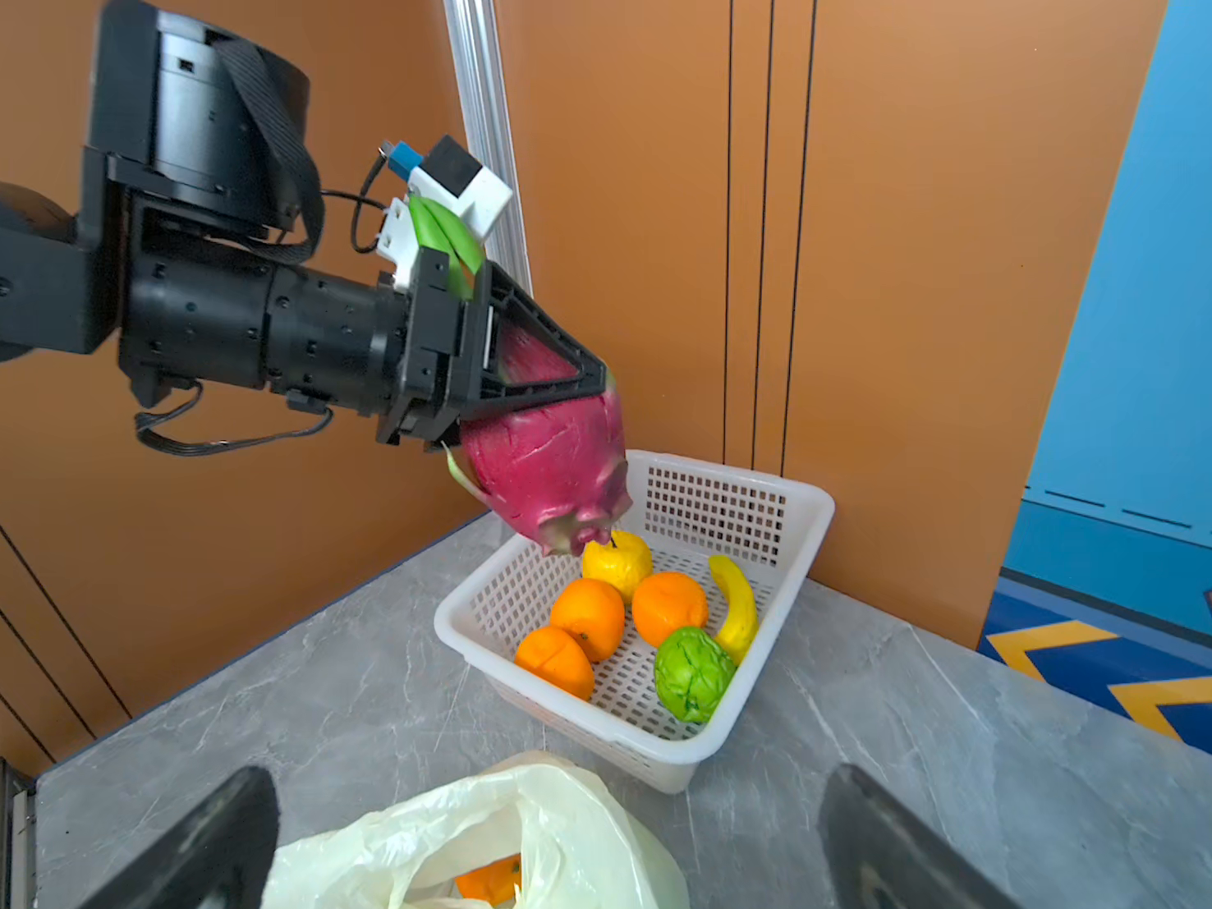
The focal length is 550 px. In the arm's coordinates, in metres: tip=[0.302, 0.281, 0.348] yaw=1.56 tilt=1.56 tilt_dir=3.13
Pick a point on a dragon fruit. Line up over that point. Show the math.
Dragon fruit: pixel (545, 456)
Going straight down, the gripper lands: below the picture
Offset right in the picture ≈ -0.009 m
Offset up in the picture ≈ 0.223 m
Picture right, in the arm's axes = (cos(yaw), sin(yaw)) = (cos(1.56), sin(1.56)) = (0.011, 1.000)
Picture up, in the arm's axes = (-sin(yaw), cos(yaw)) = (-1.000, 0.011)
Move = offset right * picture right + offset up * picture up = -0.009 * (0.011, 1.000) + 0.223 * (-1.000, 0.011) = (-0.223, -0.007) m
Target = tip + move = (0.302, 0.281) + (-0.223, -0.007) = (0.079, 0.274) m
Length of the move = sqrt((-0.223)^2 + (-0.007)^2) = 0.223 m
Lined up already (within 0.02 m)? 0.223 >= 0.02, so no
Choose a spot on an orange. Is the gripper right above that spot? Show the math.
Orange: pixel (589, 607)
Going straight down, the gripper lands: below the picture
Offset right in the picture ≈ 0.001 m
Offset up in the picture ≈ 0.363 m
Picture right, in the arm's axes = (cos(yaw), sin(yaw)) = (cos(1.56), sin(1.56)) = (0.011, 1.000)
Picture up, in the arm's axes = (-sin(yaw), cos(yaw)) = (-1.000, 0.011)
Move = offset right * picture right + offset up * picture up = 0.001 * (0.011, 1.000) + 0.363 * (-1.000, 0.011) = (-0.363, 0.005) m
Target = tip + move = (0.302, 0.281) + (-0.363, 0.005) = (-0.061, 0.286) m
Length of the move = sqrt((-0.363)^2 + 0.005^2) = 0.363 m
Lined up (within 0.02 m)? 0.363 >= 0.02, so no
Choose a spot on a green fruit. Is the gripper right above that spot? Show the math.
Green fruit: pixel (693, 668)
Going straight down, the gripper lands: below the picture
Offset right in the picture ≈ 0.082 m
Offset up in the picture ≈ 0.280 m
Picture right, in the arm's axes = (cos(yaw), sin(yaw)) = (cos(1.56), sin(1.56)) = (0.011, 1.000)
Picture up, in the arm's axes = (-sin(yaw), cos(yaw)) = (-1.000, 0.011)
Move = offset right * picture right + offset up * picture up = 0.082 * (0.011, 1.000) + 0.280 * (-1.000, 0.011) = (-0.279, 0.085) m
Target = tip + move = (0.302, 0.281) + (-0.279, 0.085) = (0.023, 0.366) m
Length of the move = sqrt((-0.279)^2 + 0.085^2) = 0.292 m
Lined up (within 0.02 m)? 0.292 >= 0.02, so no
